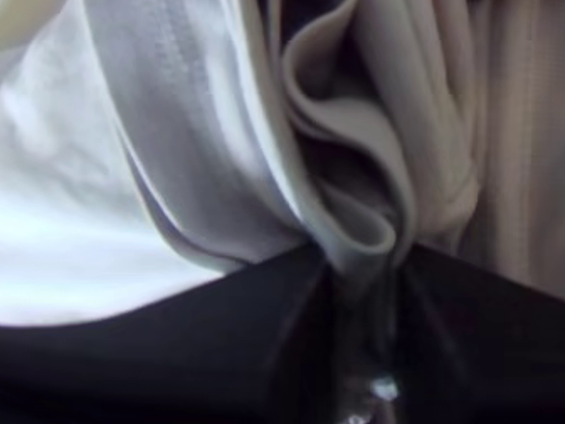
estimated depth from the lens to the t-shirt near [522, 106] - 97 millimeters
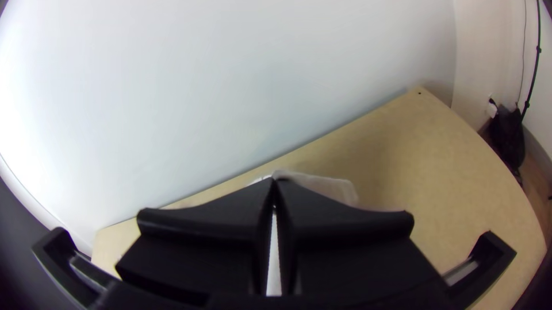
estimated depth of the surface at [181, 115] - 330 millimeters
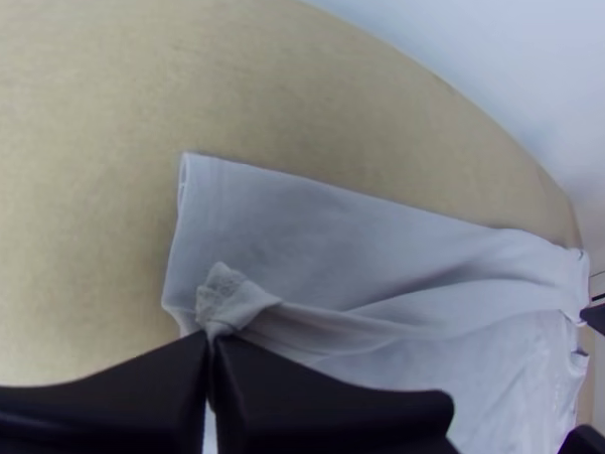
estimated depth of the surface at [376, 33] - 365 millimeters
